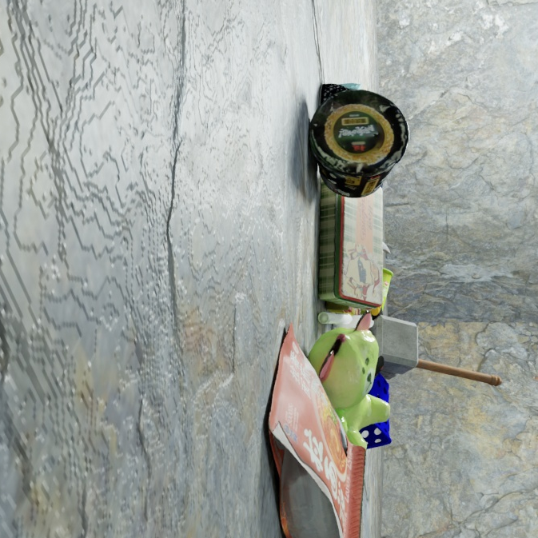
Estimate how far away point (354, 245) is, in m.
1.11
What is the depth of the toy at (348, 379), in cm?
98.3
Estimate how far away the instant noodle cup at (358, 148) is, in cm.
105.5
